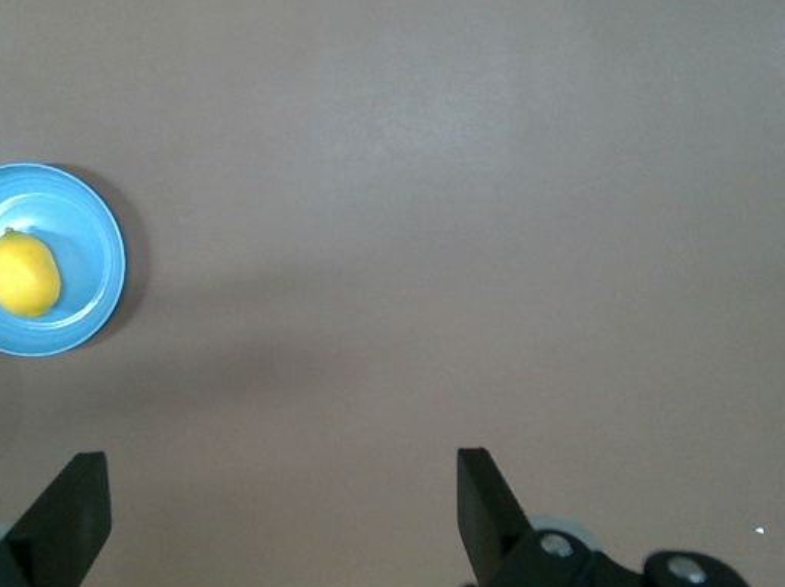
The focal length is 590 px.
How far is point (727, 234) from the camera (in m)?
0.618
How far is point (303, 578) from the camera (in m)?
0.653
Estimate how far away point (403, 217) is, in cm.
61.8
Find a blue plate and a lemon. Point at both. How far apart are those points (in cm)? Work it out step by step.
Blue plate: pixel (39, 201), depth: about 60.8 cm
Lemon: pixel (22, 271), depth: about 56.2 cm
Gap in the image plane: about 7.1 cm
Depth gap = 60.8 - 56.2 = 4.6 cm
Straight-line distance = sqrt(gap in the image plane^2 + depth gap^2) = sqrt(7.1^2 + 4.6^2) = 8.5 cm
